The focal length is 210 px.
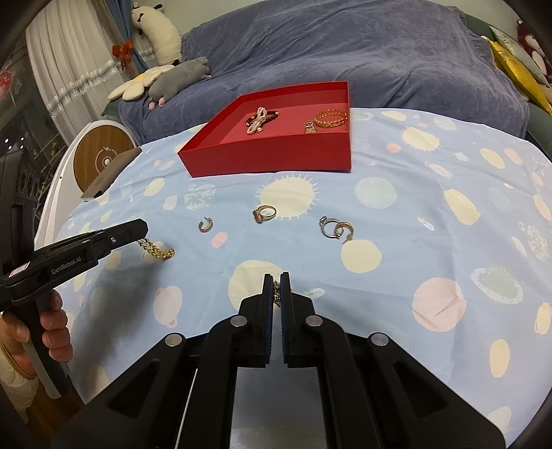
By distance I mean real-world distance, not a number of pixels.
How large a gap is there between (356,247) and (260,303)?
0.111 m

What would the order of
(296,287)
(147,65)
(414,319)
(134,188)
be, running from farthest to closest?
(147,65), (134,188), (296,287), (414,319)

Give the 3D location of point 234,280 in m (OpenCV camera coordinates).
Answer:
(-0.036, 0.049, 0.178)

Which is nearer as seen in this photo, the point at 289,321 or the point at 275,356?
the point at 289,321

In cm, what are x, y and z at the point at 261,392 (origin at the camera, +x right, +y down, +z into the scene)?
(-1.0, 11.6, 11.3)

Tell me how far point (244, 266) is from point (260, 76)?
0.875 meters

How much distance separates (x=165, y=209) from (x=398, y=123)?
1.290ft

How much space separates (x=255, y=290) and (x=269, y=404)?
0.093 m

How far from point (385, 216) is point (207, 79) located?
4.295ft

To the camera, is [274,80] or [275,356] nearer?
[275,356]

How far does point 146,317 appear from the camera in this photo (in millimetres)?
170

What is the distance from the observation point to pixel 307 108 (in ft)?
1.238

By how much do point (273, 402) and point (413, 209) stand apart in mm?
204

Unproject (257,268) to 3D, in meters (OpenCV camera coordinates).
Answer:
(-0.016, 0.038, 0.181)

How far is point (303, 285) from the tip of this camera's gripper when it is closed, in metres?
0.039

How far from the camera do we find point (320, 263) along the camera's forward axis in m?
0.170

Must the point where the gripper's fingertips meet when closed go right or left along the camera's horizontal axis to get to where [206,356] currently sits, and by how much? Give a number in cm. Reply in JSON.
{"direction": "left", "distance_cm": 2.4}

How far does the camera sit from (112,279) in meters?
0.214

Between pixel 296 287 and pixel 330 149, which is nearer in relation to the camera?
pixel 296 287

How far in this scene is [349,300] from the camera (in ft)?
0.469

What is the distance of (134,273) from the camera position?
0.212 meters

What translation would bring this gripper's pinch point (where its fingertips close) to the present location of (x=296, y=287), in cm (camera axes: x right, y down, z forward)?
(1.5, 1.3, 3.2)

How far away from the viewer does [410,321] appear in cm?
11.8

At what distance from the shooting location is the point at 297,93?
1.234 feet

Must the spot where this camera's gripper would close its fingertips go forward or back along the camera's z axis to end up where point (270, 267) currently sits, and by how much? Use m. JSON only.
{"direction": "forward", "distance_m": 0.049}

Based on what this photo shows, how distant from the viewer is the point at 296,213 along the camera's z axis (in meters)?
0.211

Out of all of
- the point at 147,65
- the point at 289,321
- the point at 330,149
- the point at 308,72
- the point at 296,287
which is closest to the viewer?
the point at 289,321
